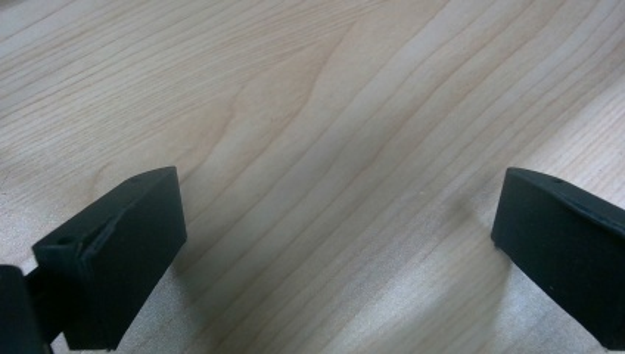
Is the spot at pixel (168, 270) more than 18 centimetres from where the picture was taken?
No
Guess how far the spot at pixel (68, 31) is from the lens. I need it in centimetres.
Close to 13.9 centimetres.
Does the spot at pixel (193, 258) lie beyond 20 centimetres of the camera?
No
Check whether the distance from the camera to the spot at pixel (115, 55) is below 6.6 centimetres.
No
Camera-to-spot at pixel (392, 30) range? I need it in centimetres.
It's about 14.0 centimetres away.
